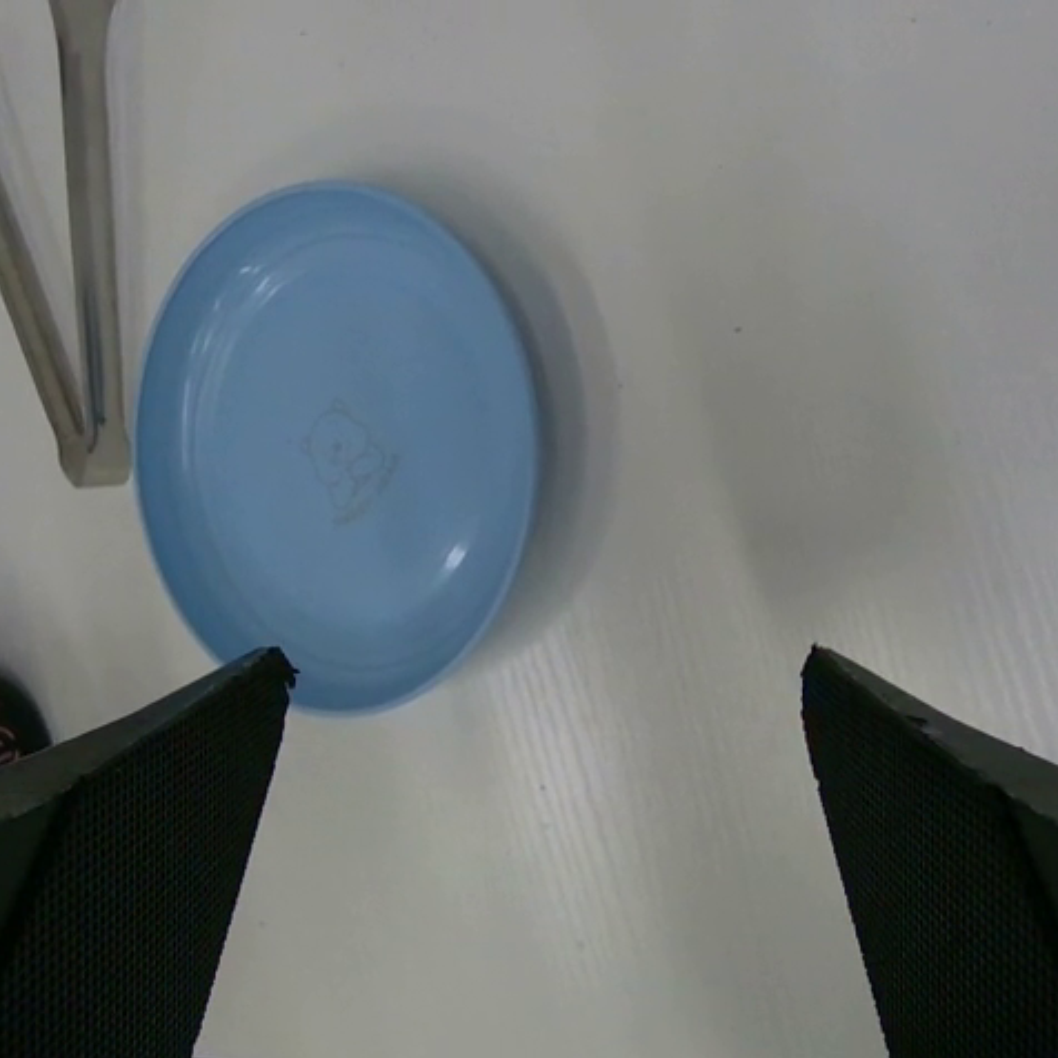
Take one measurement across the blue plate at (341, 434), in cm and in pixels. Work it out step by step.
Actual span: about 18.8 cm
Edge pixels: (297, 664), (383, 192)
Span in the image = sqrt((383 - 297)^2 + (664 - 192)^2) = 480 px
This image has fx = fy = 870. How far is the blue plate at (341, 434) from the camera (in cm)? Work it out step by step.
Distance from the camera = focal length * actual span / span in the image = 870 * 18.8 / 480 = 34.1 cm
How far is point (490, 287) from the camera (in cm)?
28.7
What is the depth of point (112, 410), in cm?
40.8
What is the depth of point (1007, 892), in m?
0.074
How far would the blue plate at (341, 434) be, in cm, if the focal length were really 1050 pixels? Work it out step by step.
Distance from the camera = focal length * actual span / span in the image = 1050 * 18.8 / 480 = 41.1 cm
